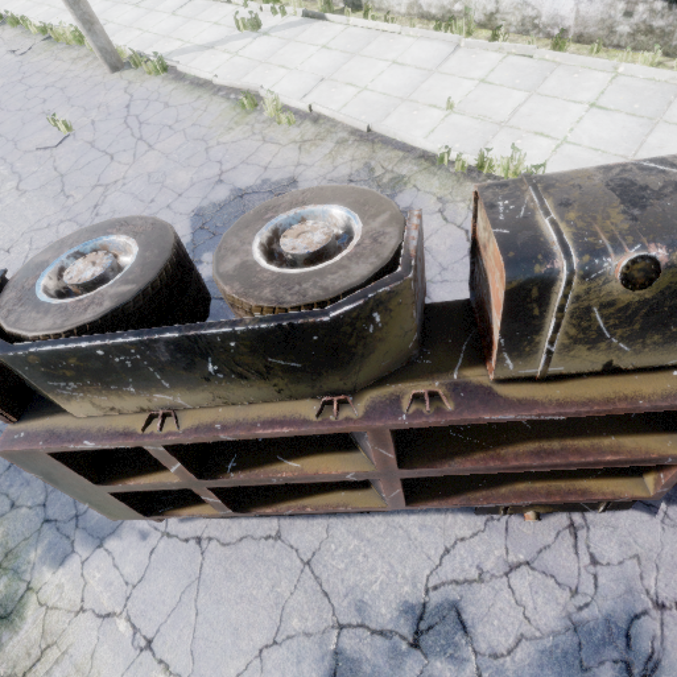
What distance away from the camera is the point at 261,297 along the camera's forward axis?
7.83 feet

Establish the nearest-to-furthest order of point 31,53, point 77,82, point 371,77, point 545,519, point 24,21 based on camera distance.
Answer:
1. point 545,519
2. point 371,77
3. point 77,82
4. point 31,53
5. point 24,21

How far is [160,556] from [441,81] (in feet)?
29.1

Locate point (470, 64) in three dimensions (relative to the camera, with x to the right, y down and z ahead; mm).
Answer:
(2567, -5328, 8066)

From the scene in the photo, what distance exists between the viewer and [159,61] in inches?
402

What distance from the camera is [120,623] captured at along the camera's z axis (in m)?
4.27

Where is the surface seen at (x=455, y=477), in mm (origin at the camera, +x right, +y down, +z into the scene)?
(976, 1147, 3504)

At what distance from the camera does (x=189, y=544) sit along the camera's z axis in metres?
4.52

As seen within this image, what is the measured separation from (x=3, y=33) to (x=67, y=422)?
18351 millimetres

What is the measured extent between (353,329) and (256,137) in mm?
7253

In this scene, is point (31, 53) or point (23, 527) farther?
point (31, 53)

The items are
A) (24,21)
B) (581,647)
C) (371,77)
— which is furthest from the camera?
(24,21)

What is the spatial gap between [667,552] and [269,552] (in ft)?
11.9

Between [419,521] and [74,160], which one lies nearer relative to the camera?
[419,521]

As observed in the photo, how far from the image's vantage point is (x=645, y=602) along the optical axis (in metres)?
3.54

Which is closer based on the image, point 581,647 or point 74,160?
point 581,647

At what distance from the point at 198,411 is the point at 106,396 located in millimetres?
585

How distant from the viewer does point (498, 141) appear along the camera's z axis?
6.78 metres

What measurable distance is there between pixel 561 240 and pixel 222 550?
14.0ft

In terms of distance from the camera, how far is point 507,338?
7.03 ft

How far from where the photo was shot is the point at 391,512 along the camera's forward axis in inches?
169

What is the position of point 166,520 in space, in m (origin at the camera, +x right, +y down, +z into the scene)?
(-1.88, 2.00, 4.70)

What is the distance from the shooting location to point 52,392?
2.72 metres
